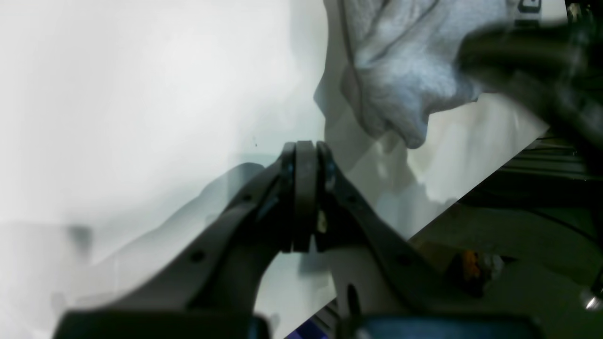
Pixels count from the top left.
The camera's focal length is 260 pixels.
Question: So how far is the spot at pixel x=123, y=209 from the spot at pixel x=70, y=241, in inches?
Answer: 0.9 in

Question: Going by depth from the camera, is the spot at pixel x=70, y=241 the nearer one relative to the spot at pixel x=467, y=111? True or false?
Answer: true

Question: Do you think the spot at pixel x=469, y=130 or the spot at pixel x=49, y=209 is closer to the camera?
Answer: the spot at pixel x=49, y=209

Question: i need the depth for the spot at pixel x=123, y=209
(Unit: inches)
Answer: 4.6 in

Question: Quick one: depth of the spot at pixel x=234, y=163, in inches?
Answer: 5.7 in

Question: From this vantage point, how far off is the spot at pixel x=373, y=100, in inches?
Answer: 6.4 in

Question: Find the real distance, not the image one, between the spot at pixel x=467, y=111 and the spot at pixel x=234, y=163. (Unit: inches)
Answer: 10.1 in

